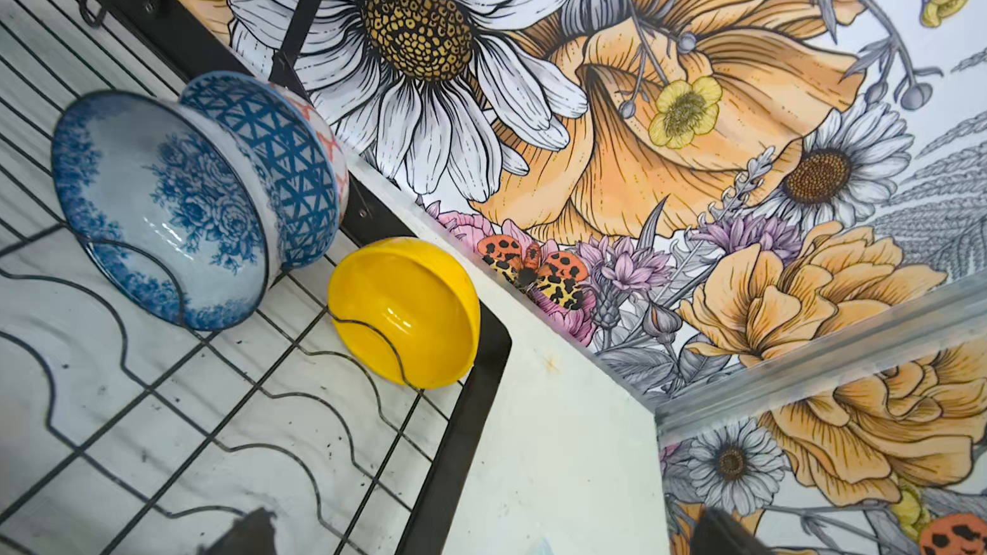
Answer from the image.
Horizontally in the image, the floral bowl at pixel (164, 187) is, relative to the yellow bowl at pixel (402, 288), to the left.
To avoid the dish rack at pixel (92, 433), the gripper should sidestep right.
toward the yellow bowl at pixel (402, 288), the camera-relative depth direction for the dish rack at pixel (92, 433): farther
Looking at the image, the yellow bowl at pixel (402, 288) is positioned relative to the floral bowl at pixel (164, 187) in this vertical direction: down.
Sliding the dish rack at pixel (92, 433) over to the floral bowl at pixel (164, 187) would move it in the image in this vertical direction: up.
